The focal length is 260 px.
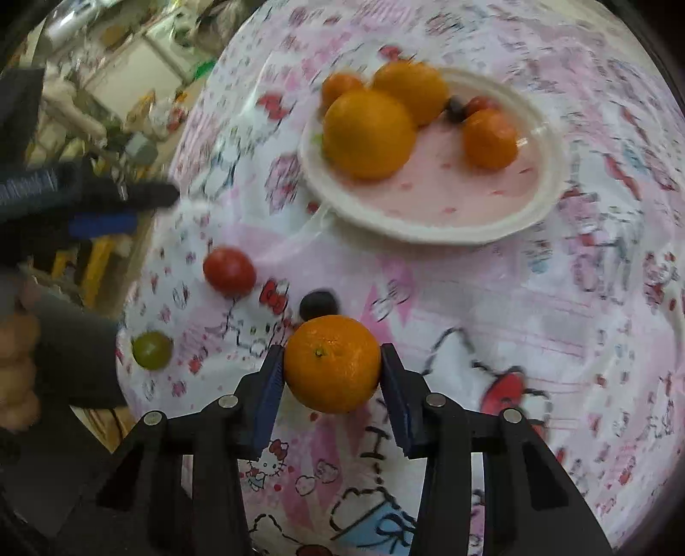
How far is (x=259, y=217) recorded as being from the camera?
0.606 ft

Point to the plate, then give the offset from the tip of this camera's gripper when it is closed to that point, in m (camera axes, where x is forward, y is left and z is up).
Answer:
(428, 231), offset (0.001, -0.049, 0.065)

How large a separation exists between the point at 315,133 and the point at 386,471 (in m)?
0.229

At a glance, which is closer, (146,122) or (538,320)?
(538,320)

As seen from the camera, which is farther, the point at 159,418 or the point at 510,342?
the point at 510,342

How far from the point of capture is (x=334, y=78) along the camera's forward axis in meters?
0.161

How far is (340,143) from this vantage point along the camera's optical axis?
0.147 m

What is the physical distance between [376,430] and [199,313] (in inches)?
5.58

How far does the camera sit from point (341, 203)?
149 mm

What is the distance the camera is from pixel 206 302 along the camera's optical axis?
176mm

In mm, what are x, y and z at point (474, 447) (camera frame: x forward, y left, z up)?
(61, -44, -50)

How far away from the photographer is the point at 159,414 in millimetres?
64

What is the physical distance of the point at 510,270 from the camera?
12.4cm

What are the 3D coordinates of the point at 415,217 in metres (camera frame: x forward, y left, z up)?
(0.151, -0.050, 0.041)

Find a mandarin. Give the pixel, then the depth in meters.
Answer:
[332,364], 0.101 meters

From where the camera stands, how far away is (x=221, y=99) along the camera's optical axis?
0.919 feet

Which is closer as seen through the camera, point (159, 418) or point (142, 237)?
point (159, 418)

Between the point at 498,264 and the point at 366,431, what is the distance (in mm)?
118
